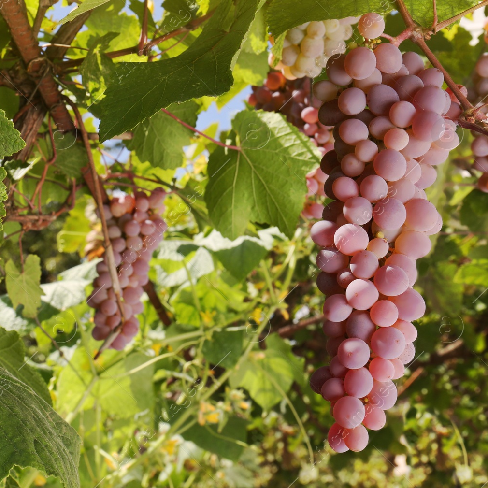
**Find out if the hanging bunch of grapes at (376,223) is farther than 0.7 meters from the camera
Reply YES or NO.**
NO

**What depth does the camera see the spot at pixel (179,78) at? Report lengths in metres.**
0.433 meters

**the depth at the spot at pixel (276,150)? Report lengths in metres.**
0.624 meters

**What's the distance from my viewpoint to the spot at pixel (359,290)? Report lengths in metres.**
0.379 meters

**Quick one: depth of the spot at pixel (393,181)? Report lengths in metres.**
0.404 meters

